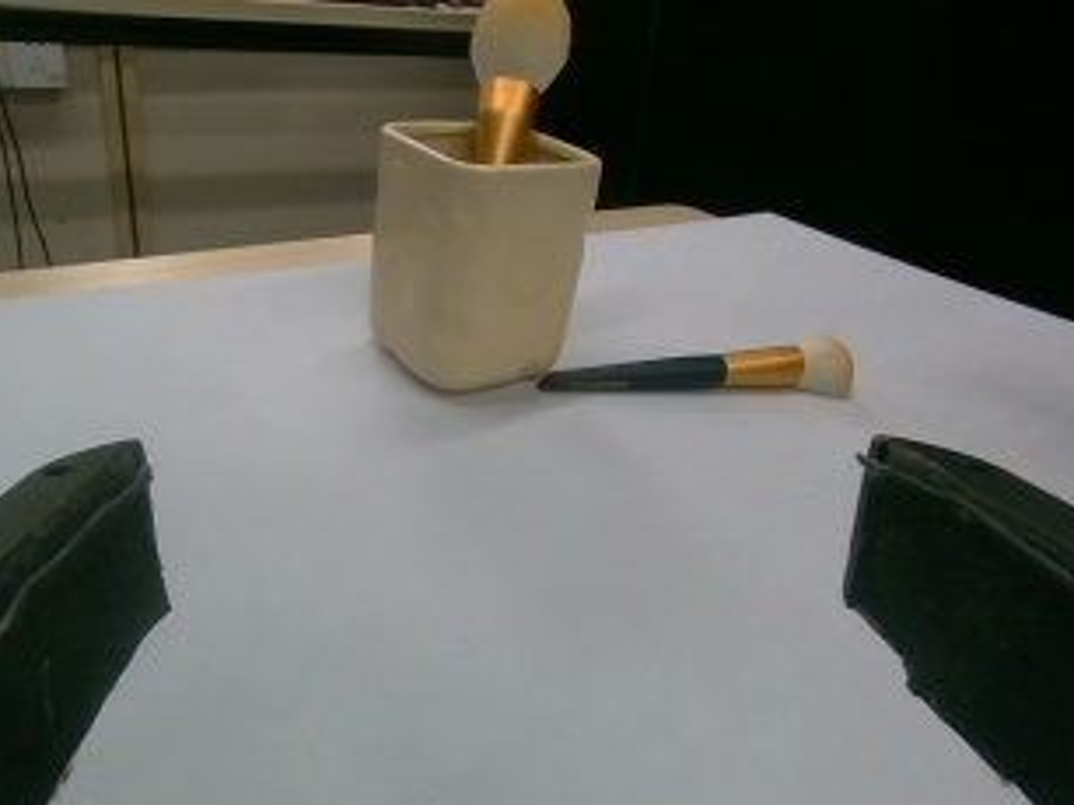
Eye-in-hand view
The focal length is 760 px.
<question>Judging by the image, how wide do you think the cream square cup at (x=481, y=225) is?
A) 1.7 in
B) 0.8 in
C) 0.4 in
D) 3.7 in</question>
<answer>D)</answer>
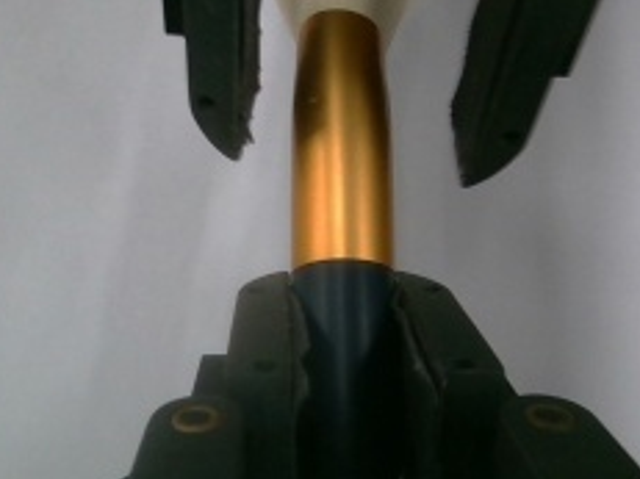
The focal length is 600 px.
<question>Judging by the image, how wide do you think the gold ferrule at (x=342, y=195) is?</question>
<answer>0.6 in</answer>
